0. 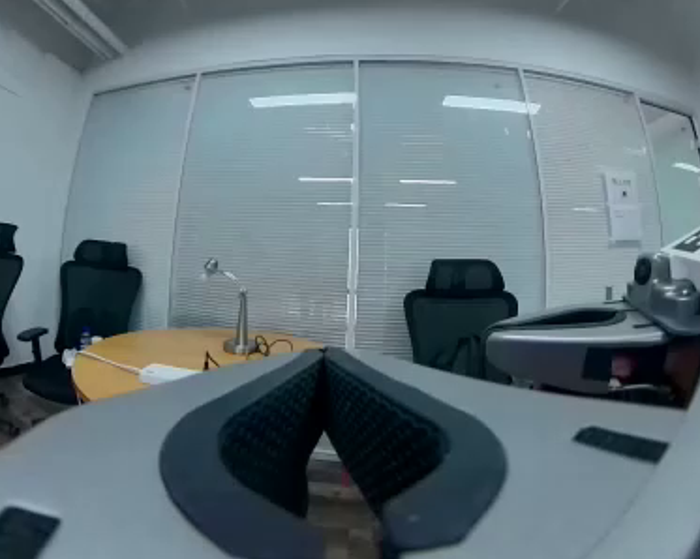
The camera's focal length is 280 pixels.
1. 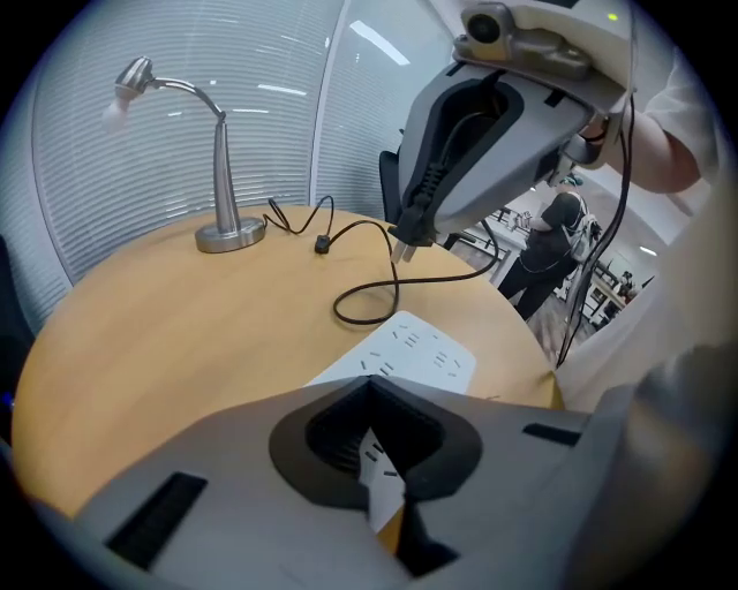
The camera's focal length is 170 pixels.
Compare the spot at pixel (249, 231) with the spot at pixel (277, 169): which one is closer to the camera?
spot at pixel (249, 231)
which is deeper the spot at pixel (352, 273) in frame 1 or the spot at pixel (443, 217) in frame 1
spot at pixel (352, 273) in frame 1
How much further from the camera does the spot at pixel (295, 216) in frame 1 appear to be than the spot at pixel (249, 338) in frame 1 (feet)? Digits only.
1.2
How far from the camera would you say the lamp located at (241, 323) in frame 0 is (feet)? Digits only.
3.7
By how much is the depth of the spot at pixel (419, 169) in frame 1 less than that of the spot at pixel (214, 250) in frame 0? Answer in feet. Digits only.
4.7
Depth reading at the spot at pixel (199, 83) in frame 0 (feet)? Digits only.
4.7
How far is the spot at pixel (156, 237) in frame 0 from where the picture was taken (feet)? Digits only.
5.0
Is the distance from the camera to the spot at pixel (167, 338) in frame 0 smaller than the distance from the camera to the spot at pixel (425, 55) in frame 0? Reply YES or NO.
YES
